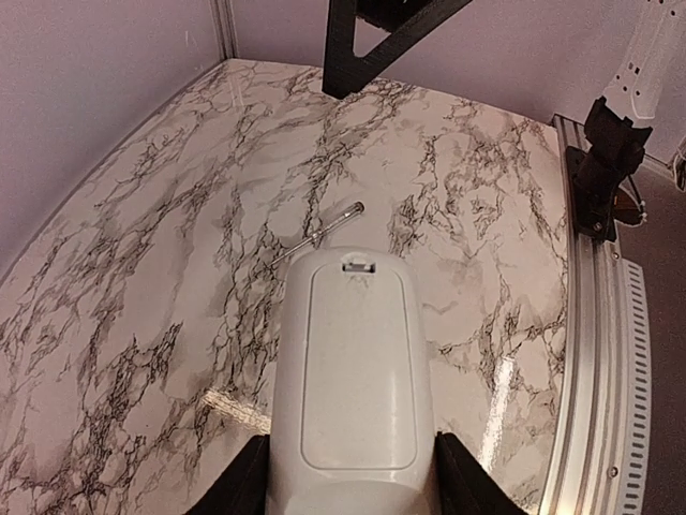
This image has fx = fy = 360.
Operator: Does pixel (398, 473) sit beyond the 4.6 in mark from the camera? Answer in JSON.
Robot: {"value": false}
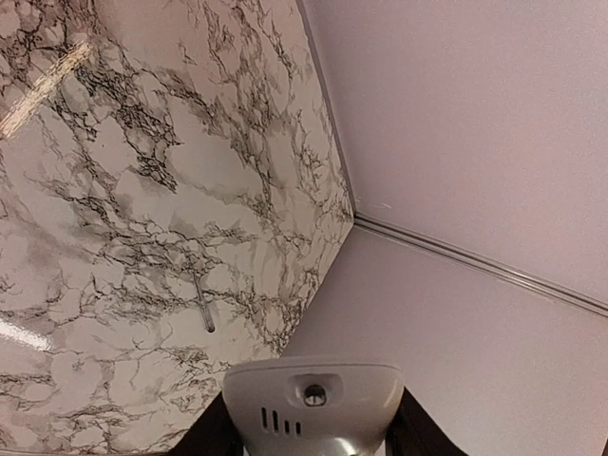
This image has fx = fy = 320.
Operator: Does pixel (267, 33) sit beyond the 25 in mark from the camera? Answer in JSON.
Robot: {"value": false}
